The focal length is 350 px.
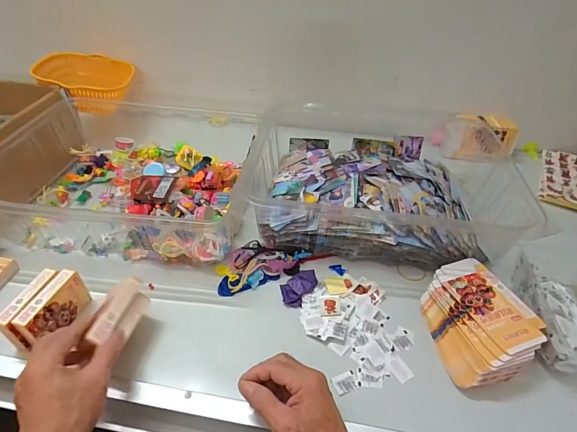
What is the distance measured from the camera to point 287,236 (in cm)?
58.1

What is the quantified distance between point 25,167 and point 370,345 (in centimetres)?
67.3

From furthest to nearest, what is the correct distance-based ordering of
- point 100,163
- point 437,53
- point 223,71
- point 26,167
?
point 223,71 > point 437,53 > point 100,163 > point 26,167

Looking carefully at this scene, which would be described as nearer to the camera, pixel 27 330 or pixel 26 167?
pixel 27 330

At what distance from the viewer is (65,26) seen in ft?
3.402

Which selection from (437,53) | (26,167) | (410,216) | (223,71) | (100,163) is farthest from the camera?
(223,71)

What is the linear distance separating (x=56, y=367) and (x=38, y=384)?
20 millimetres

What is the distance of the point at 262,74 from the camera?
46.84 inches

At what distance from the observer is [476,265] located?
0.533 meters

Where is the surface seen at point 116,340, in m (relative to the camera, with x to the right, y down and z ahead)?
(-0.205, 0.149, 0.419)

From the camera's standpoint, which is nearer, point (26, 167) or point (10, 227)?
point (10, 227)

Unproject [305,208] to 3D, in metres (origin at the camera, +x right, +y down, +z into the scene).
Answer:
(0.027, -0.012, 0.573)

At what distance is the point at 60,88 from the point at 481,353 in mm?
900

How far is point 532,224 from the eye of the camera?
0.499 m

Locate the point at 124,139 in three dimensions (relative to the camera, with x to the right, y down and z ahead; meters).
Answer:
(-0.354, -0.165, 0.762)

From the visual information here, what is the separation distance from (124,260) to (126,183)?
0.190 meters

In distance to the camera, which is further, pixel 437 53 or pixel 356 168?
pixel 437 53

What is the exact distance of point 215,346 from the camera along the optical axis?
539 mm

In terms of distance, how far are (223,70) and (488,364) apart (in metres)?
1.116

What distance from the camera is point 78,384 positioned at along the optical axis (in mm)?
355

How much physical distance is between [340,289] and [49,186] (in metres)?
0.597

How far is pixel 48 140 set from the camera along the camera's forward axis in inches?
27.08

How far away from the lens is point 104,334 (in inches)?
16.29
